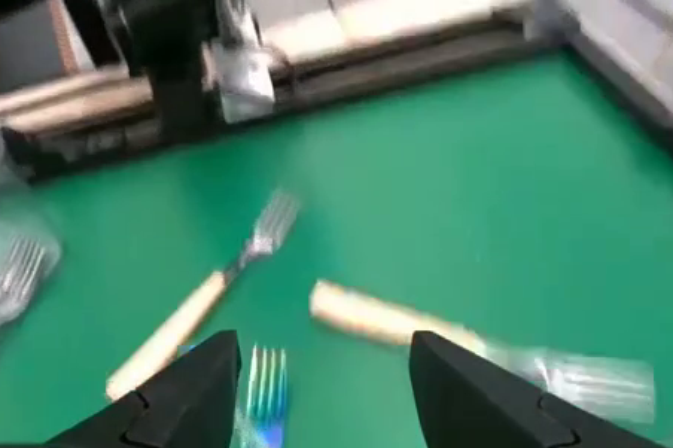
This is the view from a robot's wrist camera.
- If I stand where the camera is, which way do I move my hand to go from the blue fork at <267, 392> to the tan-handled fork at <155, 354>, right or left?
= left
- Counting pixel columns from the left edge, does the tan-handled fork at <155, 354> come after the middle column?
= no
